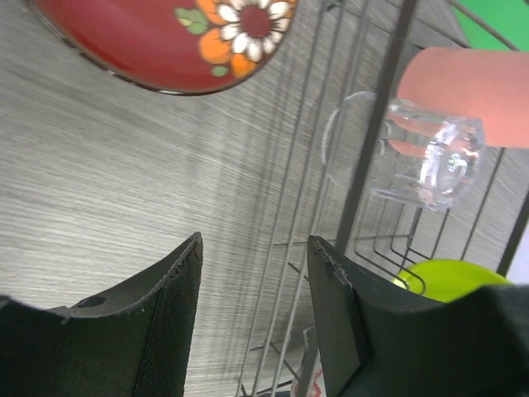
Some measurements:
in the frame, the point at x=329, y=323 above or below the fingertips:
below
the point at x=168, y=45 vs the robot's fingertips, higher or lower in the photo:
higher
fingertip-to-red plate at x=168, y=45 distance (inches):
4.3
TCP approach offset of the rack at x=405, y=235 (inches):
5.9
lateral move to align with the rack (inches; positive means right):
7.3
